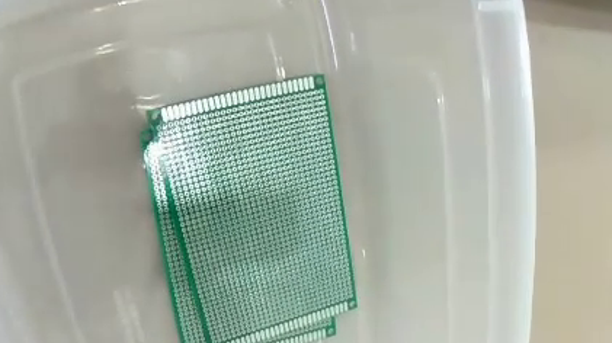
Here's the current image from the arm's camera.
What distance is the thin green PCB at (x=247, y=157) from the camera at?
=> It's about 22.9 cm away.
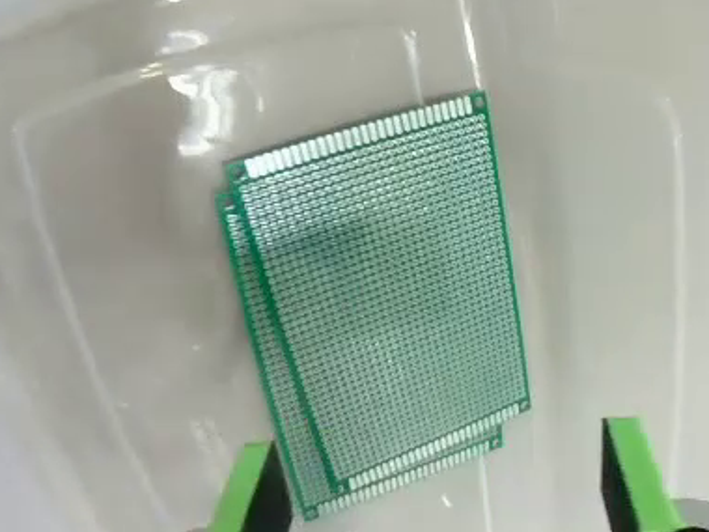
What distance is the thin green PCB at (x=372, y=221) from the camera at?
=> It's about 19.8 cm away.
